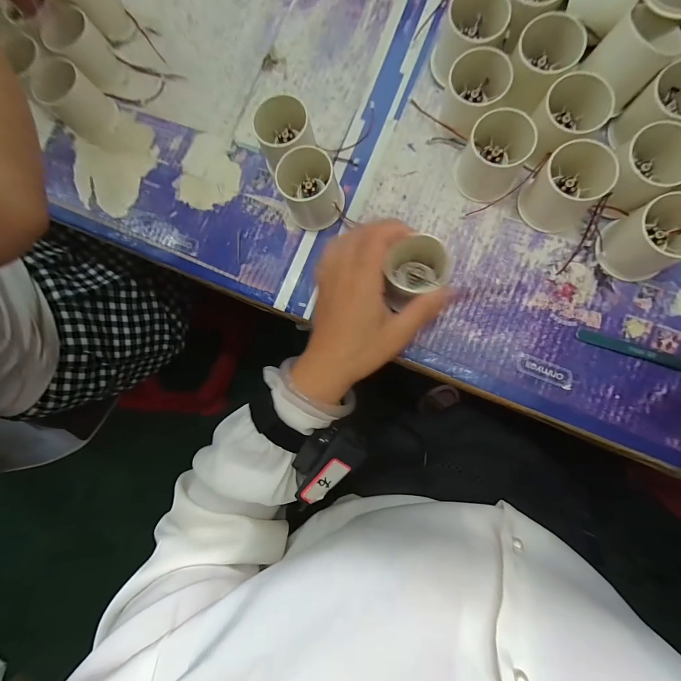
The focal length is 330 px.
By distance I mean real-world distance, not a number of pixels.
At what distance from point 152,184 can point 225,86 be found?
132 mm

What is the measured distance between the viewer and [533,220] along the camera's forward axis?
29.7 centimetres

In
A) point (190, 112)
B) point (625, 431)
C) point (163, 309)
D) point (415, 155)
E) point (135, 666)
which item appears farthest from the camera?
point (163, 309)

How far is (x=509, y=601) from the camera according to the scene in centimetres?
18.9

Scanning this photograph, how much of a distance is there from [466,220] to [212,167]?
0.27 metres

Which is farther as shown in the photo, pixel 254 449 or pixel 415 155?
pixel 415 155

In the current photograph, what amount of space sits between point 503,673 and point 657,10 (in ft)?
1.50

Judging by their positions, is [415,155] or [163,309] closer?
[415,155]

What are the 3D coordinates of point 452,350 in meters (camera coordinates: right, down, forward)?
(0.102, 0.009, 0.298)

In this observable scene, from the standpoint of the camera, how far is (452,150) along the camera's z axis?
316 mm

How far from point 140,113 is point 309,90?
0.636ft

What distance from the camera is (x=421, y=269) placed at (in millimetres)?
280

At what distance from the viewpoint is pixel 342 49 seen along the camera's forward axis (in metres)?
0.34

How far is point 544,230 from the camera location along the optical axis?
0.974 feet

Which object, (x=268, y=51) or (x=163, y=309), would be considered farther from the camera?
(x=163, y=309)

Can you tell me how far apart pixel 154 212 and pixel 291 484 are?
0.31m

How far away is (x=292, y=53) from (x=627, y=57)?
0.988ft

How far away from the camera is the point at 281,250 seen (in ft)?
1.08

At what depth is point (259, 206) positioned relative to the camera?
1.105 feet

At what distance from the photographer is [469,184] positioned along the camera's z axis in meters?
0.31

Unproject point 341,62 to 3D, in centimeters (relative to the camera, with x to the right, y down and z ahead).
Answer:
(0.1, -28.7, 33.9)

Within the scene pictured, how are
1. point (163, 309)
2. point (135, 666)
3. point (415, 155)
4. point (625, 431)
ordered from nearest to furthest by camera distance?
point (135, 666) → point (625, 431) → point (415, 155) → point (163, 309)

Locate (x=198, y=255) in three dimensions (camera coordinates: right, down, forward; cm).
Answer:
(-14.6, -8.7, 33.7)
